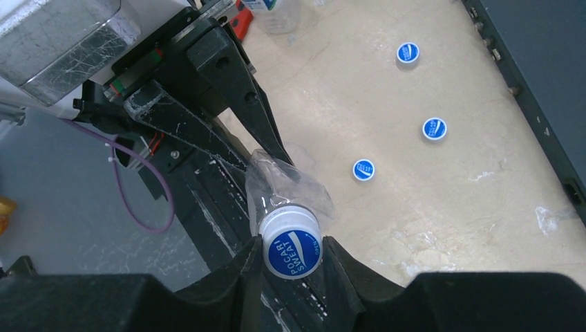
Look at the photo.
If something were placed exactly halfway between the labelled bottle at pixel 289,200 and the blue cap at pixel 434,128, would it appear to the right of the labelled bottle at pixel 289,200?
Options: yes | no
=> yes
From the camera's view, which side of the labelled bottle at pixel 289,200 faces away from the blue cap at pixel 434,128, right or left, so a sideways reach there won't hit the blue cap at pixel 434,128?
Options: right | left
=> left
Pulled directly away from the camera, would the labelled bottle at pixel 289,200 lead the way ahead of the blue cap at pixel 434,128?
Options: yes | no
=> no
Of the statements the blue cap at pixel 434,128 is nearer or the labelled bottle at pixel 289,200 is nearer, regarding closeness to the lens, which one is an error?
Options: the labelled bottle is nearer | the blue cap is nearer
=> the blue cap is nearer
